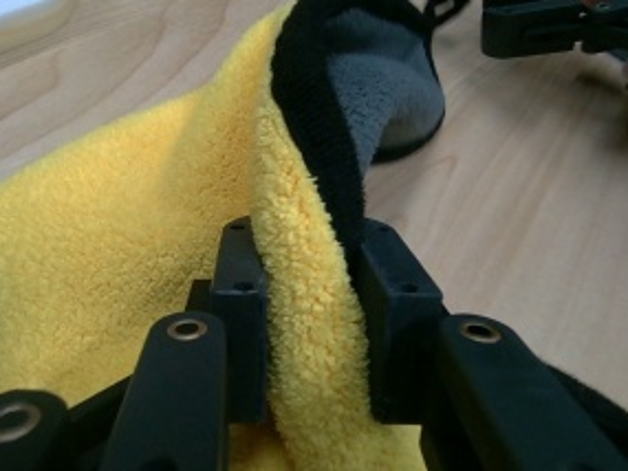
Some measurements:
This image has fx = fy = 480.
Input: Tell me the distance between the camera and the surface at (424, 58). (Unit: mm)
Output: 192
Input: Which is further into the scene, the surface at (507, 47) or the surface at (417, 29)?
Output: surface at (507, 47)
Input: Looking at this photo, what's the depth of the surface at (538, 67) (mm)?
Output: 295
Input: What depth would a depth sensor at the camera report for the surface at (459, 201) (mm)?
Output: 204
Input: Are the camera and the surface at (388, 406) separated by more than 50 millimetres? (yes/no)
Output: yes
